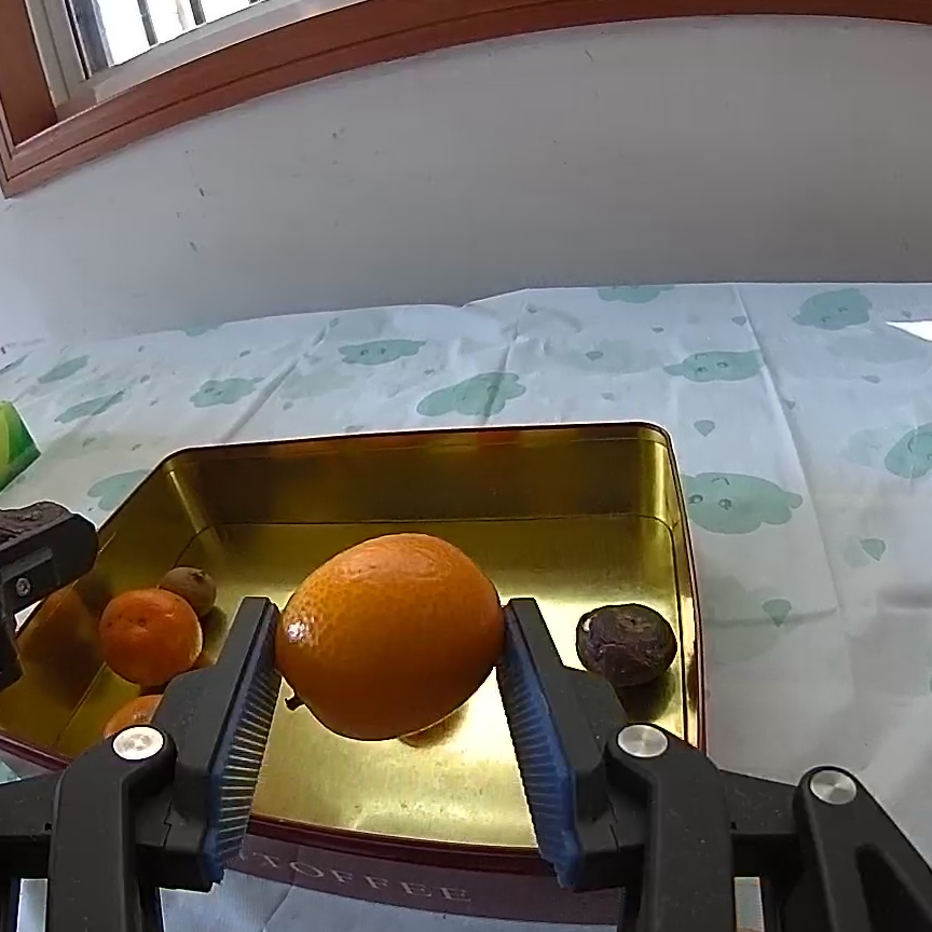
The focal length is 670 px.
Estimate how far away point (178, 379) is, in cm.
55.1
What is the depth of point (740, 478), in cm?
27.8
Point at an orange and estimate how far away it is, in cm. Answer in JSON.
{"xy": [394, 630], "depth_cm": 10.1}
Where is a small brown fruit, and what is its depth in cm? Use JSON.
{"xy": [184, 581], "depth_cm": 27.2}
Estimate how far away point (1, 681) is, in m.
0.117
